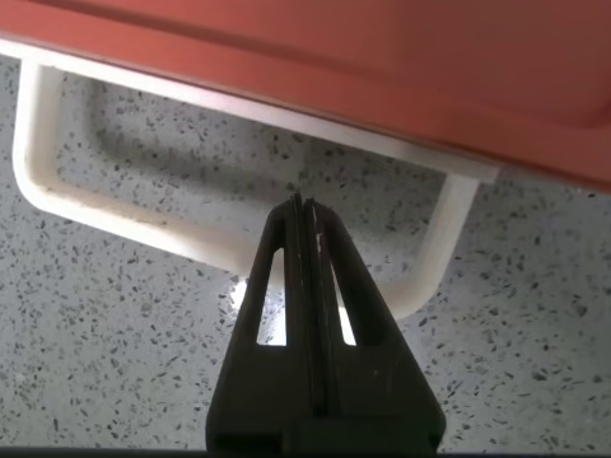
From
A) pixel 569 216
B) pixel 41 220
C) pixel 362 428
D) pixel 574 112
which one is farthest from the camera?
pixel 41 220

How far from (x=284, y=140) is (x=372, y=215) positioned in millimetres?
46

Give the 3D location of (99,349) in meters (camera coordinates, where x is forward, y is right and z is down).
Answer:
(0.196, -0.102, 0.060)

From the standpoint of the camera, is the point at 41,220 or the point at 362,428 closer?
the point at 362,428

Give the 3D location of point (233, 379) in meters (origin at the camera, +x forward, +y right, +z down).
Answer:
(0.070, -0.013, 0.026)

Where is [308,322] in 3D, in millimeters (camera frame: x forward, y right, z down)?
(80, 0, 18)

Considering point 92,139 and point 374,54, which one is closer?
point 374,54

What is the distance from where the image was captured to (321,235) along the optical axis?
0.347ft

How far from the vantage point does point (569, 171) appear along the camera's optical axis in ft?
0.275

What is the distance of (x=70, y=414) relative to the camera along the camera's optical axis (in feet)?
0.675

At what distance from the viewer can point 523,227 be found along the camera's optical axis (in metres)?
0.164

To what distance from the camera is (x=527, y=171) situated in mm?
88

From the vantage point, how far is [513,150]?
0.084 meters

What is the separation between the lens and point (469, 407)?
17.9 centimetres

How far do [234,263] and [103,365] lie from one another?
0.383ft

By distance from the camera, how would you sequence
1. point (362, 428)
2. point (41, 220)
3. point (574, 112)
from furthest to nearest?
point (41, 220)
point (574, 112)
point (362, 428)

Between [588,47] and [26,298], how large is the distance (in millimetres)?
236

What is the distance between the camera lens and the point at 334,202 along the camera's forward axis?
17.0cm

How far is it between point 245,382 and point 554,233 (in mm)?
141

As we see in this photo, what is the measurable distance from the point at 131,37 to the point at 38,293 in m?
0.161

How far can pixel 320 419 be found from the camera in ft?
0.203

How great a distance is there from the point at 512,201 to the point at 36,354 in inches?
9.20
